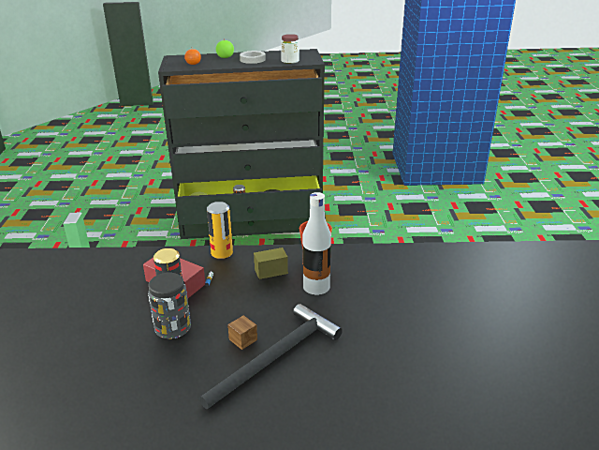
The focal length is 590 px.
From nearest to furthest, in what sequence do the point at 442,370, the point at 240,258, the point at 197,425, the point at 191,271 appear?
the point at 197,425 < the point at 442,370 < the point at 191,271 < the point at 240,258

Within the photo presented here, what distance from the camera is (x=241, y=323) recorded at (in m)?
1.160

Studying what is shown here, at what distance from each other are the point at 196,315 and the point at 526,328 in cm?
67.8

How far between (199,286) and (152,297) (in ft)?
0.640

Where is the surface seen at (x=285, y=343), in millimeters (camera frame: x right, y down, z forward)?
(-26, 228, 1136)

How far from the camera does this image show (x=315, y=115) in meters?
2.516

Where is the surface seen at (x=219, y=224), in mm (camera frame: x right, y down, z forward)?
(-187, -1, 1368)

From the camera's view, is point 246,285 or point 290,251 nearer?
point 246,285

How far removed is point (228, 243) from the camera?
1.407 m

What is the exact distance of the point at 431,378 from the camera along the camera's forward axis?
1.091m

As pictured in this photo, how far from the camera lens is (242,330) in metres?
1.143

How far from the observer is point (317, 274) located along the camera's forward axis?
1.275 m

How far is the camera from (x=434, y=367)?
3.654ft

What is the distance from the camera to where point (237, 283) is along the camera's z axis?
1.340 m

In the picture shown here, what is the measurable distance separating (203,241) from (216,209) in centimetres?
142.8

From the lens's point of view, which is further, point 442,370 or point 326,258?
point 326,258

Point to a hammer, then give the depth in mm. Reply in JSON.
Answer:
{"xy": [272, 353], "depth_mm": 1114}

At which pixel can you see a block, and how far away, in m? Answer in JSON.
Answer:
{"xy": [270, 262], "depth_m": 1.341}

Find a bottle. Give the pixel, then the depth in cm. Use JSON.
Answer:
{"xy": [316, 248], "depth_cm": 124.1}

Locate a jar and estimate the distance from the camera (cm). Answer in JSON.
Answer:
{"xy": [169, 306], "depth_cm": 113.2}

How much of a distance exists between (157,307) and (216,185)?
1646 mm
